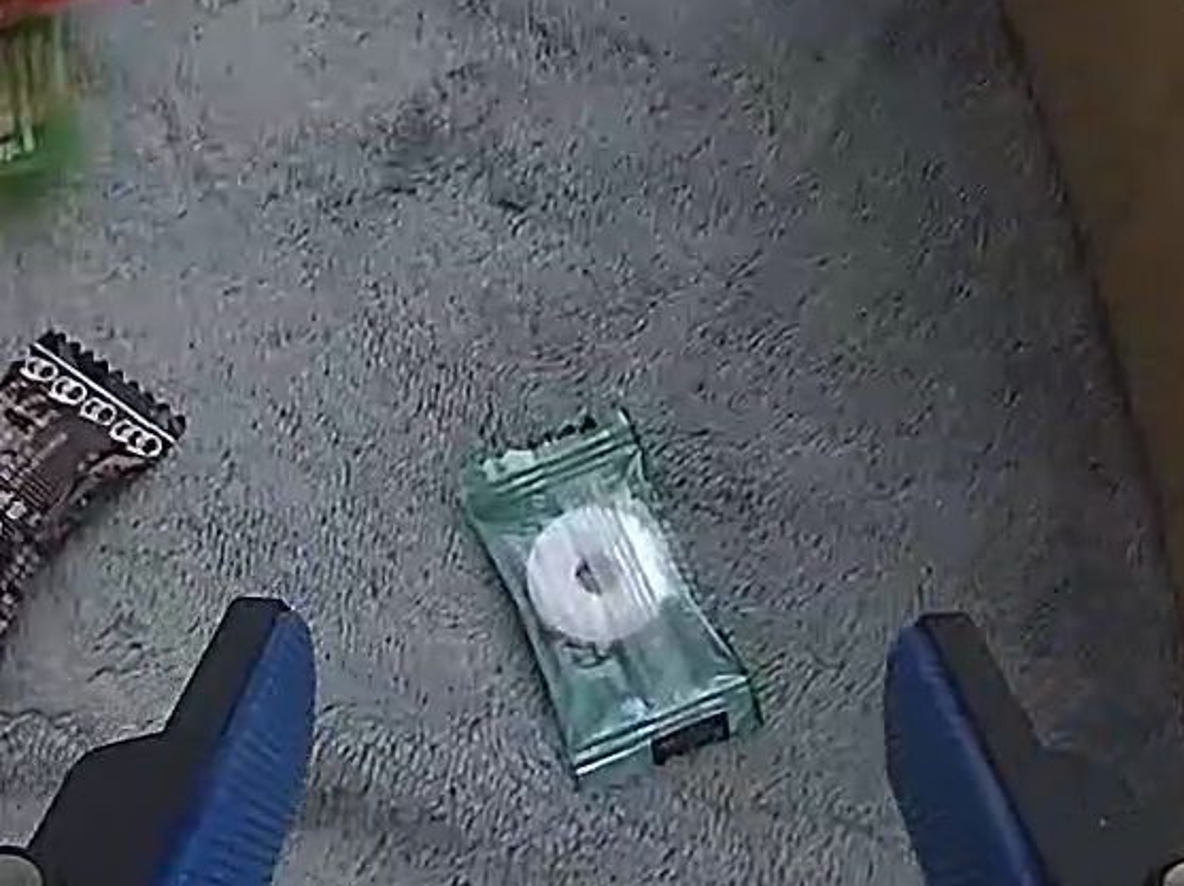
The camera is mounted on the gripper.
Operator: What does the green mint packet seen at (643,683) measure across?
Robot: It measures about 2.1cm.
